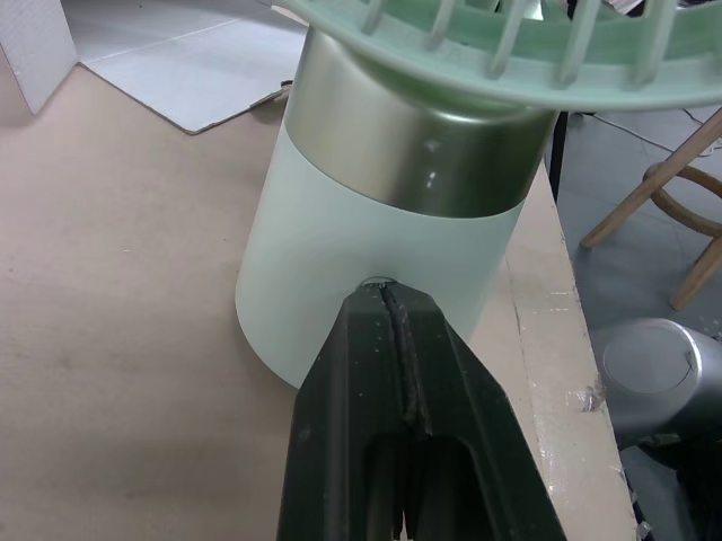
* **nearest pick (the point at (461, 74), the point at (31, 259)):** The point at (461, 74)
* **camera proximity the point at (72, 286) vs the point at (100, 193):** The point at (72, 286)
* **depth of the point at (561, 282):** 199 millimeters
* **which farther the point at (431, 358) or the point at (432, 290):** The point at (432, 290)
* **measured distance the point at (561, 282) to the point at (72, 286):** 191 millimeters
